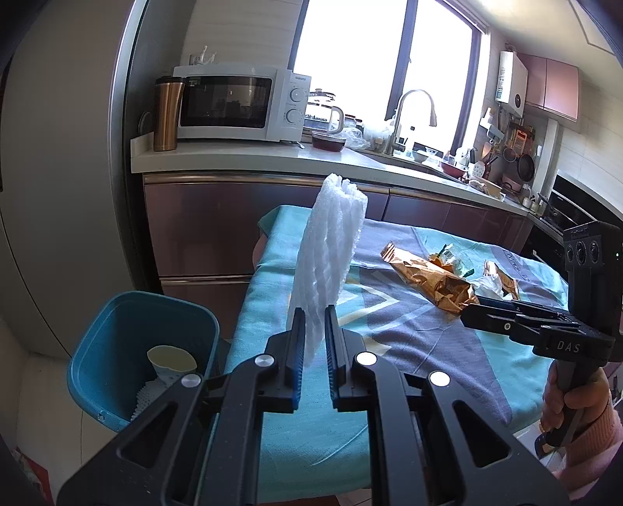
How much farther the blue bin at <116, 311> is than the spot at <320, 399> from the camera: 8 cm.
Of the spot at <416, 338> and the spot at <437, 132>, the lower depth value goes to the spot at <416, 338>.
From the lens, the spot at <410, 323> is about 27 cm away.
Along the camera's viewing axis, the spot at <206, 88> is 55 cm out.
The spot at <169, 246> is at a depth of 59 cm.
